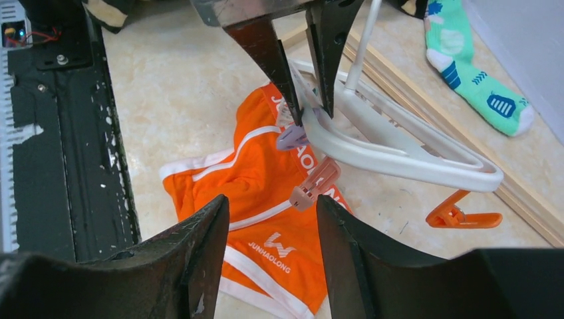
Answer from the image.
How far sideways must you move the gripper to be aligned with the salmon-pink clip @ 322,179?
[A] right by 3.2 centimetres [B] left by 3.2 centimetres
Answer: [A] right by 3.2 centimetres
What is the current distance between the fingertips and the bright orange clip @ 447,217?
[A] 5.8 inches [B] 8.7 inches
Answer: [A] 5.8 inches
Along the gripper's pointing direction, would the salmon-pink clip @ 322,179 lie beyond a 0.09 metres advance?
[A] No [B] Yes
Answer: [A] No
